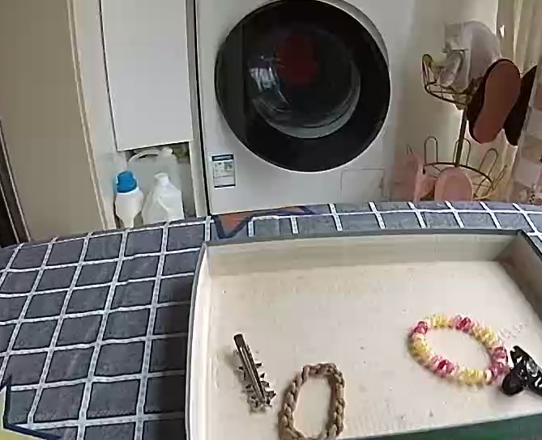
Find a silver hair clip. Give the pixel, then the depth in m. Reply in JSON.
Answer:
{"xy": [253, 373], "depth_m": 0.320}

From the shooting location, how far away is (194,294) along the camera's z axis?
365mm

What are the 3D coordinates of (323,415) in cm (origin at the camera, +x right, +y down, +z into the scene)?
(3.1, 12.1, 29.2)

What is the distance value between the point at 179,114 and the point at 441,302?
1223mm

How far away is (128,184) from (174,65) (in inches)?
14.22

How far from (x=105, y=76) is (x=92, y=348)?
1.193 m

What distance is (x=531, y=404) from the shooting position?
284 mm

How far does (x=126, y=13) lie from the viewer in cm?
129.5

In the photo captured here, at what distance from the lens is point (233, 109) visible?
4.625 feet

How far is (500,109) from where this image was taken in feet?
3.929

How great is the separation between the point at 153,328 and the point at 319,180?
1.244m

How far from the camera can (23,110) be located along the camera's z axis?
1046 mm

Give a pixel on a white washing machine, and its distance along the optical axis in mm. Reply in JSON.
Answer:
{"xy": [304, 78], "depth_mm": 1311}

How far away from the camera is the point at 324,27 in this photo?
3.967 ft

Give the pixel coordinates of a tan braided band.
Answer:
[312, 401]

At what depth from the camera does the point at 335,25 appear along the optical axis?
1194 millimetres

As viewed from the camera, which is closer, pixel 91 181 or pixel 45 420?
pixel 45 420

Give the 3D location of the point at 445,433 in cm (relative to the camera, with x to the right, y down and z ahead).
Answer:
(9.5, 11.6, 24.3)

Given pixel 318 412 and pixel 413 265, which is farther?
pixel 413 265

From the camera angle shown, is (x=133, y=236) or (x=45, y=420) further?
(x=133, y=236)
